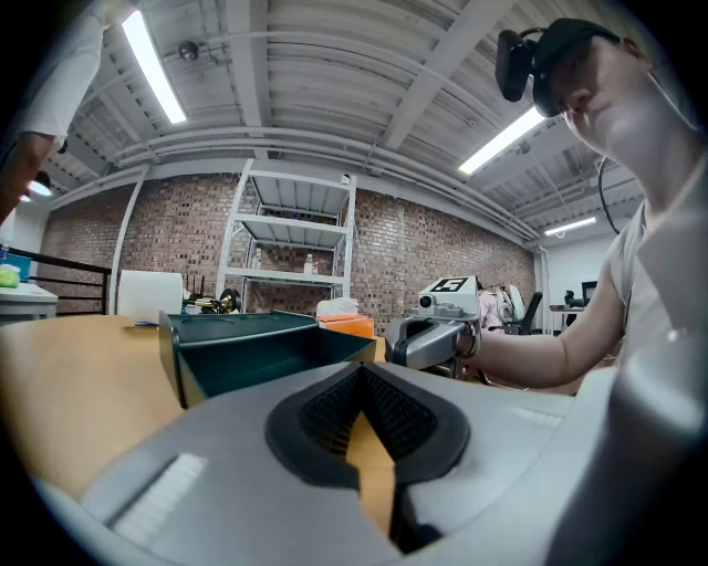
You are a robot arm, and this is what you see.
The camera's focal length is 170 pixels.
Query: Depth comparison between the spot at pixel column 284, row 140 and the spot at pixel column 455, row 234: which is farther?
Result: spot at pixel column 455, row 234
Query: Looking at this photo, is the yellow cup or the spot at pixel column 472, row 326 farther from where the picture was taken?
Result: not in this picture
